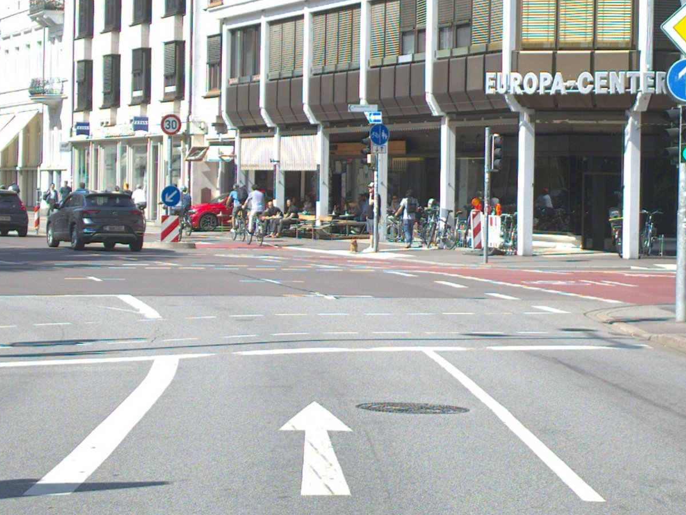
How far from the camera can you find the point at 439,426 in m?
13.7

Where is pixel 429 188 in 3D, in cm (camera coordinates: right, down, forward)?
(285, -224, 6418)

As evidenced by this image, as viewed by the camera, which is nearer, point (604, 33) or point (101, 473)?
point (101, 473)

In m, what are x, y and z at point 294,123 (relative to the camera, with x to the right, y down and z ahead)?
(-1.67, -4.56, 67.00)

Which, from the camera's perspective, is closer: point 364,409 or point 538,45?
point 364,409

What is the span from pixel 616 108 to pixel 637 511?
132 feet

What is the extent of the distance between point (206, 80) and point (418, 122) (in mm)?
19240

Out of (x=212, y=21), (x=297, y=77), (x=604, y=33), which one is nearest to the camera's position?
(x=604, y=33)

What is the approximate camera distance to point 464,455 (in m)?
12.1

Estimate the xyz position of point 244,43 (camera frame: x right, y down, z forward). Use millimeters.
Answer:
(-3551, -7640, 70451)

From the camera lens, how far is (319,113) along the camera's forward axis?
63916 mm

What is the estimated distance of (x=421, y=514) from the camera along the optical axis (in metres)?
9.62

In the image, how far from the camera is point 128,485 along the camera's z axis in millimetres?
10728

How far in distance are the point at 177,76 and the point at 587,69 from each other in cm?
3201

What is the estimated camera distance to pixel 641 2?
49.0 m

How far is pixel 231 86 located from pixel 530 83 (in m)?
24.8

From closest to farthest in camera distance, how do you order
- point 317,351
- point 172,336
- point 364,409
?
1. point 364,409
2. point 317,351
3. point 172,336

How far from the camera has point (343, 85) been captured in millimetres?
61751

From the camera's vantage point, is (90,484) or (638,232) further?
(638,232)

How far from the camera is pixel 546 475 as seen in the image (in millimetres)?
11330

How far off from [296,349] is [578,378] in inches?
152

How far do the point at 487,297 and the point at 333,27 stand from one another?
32591 mm

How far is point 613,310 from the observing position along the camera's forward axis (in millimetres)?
30538
